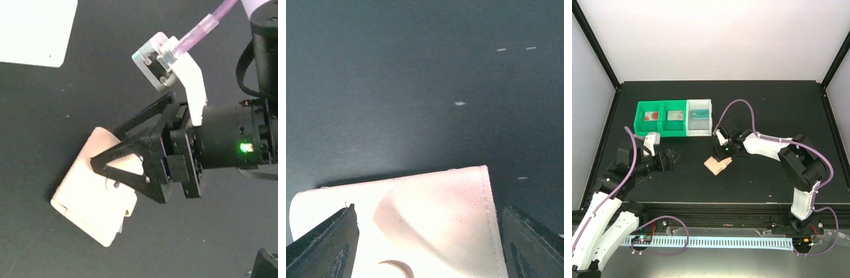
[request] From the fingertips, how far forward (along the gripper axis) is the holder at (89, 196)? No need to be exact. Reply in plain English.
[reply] Along the gripper's pointing direction, the holder at (89, 196) lies ahead of the fingertips by 21 cm.
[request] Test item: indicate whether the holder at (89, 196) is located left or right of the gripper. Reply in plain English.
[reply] The lateral correction needed for the holder at (89, 196) is to the left.
